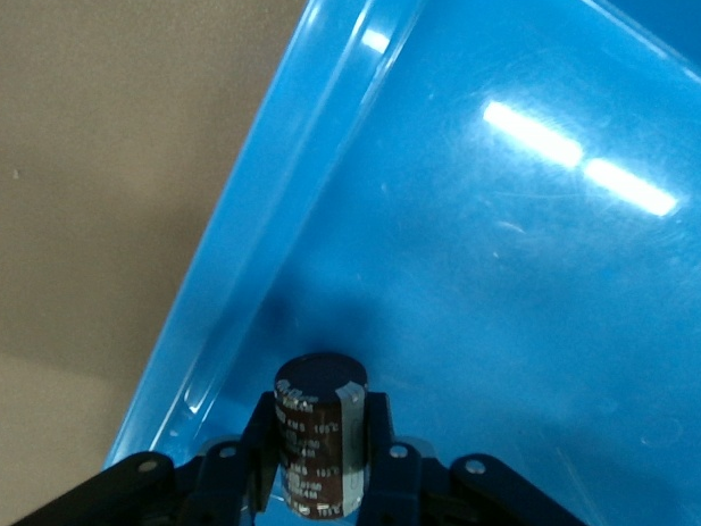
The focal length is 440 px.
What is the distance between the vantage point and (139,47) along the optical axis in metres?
0.13

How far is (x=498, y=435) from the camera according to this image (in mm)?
178

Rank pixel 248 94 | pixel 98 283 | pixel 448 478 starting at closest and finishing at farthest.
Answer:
pixel 448 478
pixel 248 94
pixel 98 283

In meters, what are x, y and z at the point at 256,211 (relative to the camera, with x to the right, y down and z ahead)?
(-0.024, -0.013, 0.113)

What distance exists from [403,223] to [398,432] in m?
0.09

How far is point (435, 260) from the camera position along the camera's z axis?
14.9 cm

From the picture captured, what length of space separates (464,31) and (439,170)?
1.55 inches

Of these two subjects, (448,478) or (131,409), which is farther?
(131,409)

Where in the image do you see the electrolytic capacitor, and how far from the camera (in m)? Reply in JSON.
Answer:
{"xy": [319, 433], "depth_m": 0.130}

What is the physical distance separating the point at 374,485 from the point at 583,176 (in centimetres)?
11.2

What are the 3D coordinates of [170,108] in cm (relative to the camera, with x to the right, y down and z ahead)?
(-5.4, -4.7, 13.3)

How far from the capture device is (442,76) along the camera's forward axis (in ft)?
0.42

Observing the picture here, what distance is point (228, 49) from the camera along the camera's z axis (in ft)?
0.42

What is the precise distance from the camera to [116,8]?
12.4 cm

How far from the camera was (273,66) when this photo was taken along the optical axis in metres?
0.13

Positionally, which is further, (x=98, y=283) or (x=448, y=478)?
(x=98, y=283)

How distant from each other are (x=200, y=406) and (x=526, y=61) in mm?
157

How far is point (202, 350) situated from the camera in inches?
5.13
